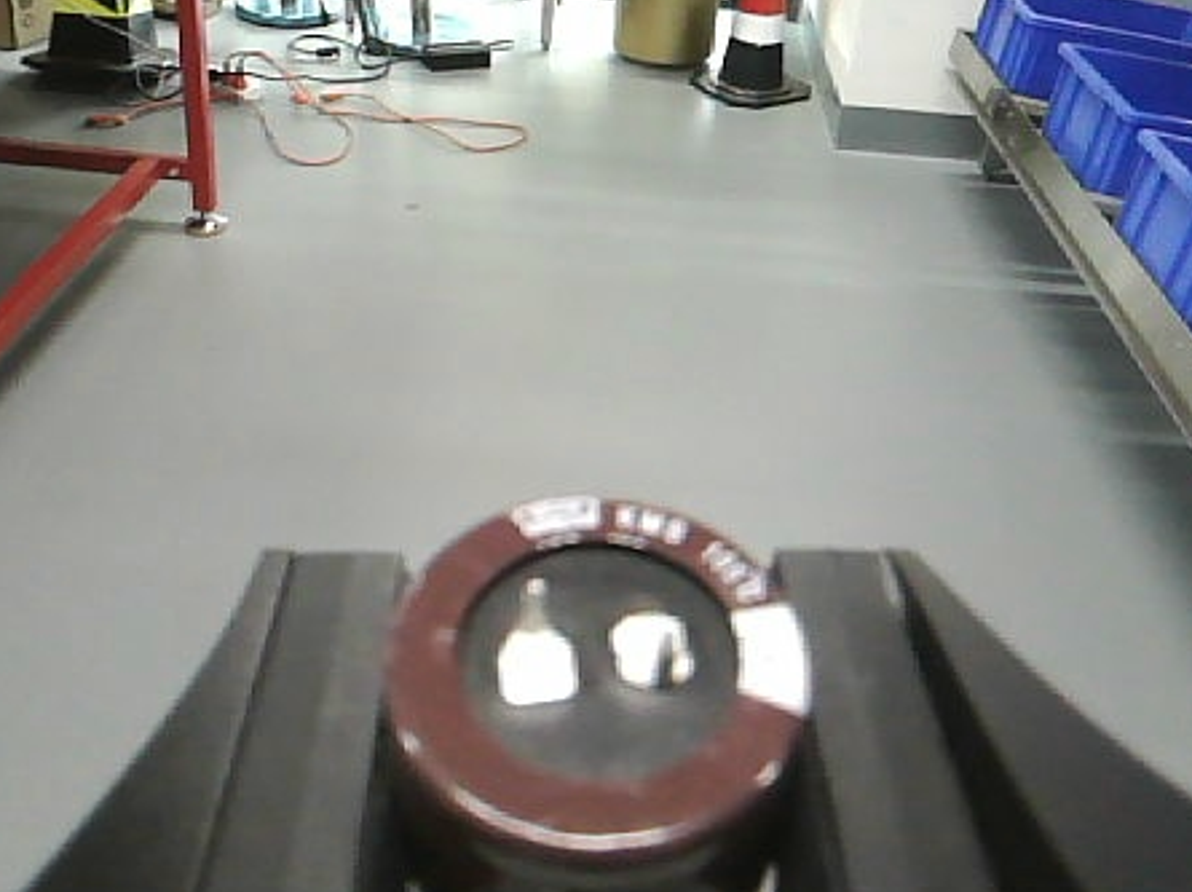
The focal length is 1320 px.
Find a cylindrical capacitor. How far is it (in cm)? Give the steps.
Location: (596, 679)
Edges: (395, 733), (799, 733)
Size in pixels = 799 - 395 = 404 px
Physical size ≈ 2.8 cm
Depth = focal length × physical size / size in pixels = 1320 × 2.8 / 404 = 9.1 cm
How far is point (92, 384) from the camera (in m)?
2.041
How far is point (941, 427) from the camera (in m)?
2.087
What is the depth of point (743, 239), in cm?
259.6
